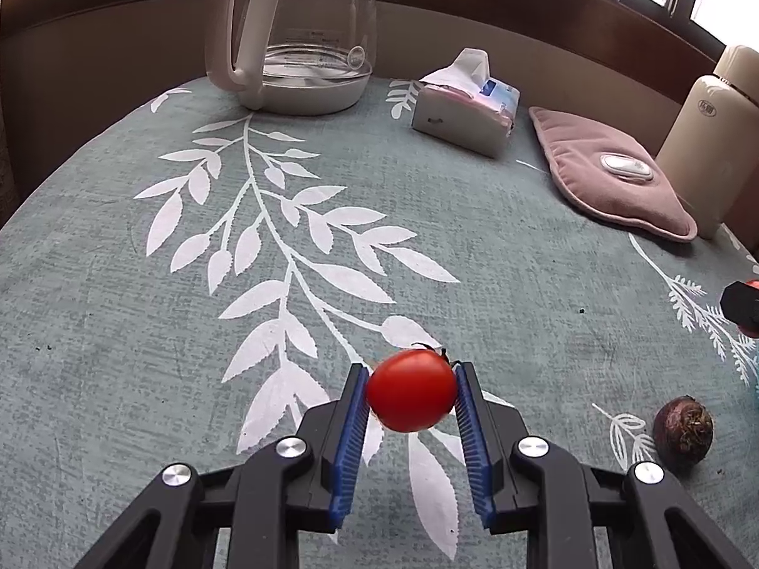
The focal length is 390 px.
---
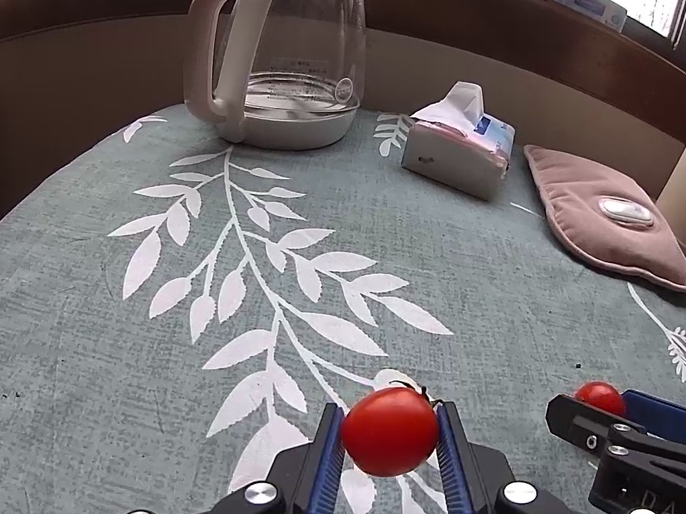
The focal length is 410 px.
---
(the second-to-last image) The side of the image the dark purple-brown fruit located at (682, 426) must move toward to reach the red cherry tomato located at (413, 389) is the left.
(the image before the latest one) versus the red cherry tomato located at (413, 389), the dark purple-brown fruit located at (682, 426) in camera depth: farther
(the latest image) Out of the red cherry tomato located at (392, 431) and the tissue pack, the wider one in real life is the tissue pack.
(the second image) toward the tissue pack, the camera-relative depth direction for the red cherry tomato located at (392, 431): farther
